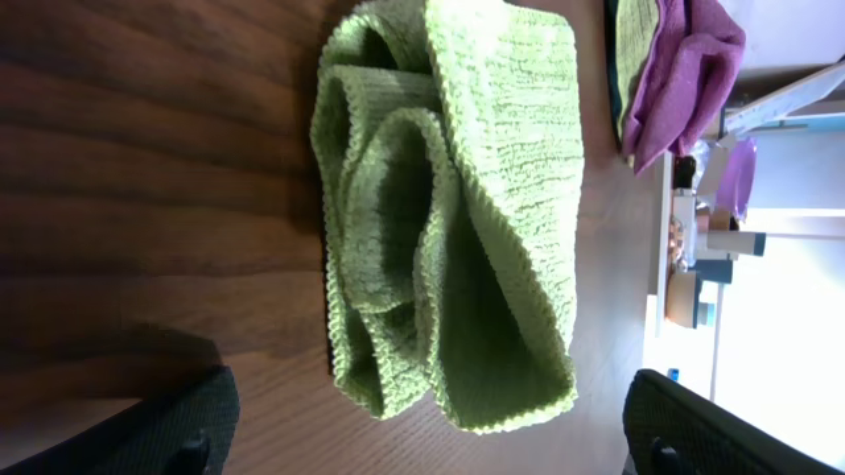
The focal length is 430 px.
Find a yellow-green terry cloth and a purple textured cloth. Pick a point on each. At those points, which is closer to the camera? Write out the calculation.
Yellow-green terry cloth: at (446, 124), depth ≈ 9.9 cm
Purple textured cloth: at (691, 70), depth ≈ 39.1 cm
Compare the depths: 9.9 < 39.1
Closer: yellow-green terry cloth
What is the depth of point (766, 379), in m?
2.909
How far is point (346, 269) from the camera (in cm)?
10.3
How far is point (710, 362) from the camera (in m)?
3.087
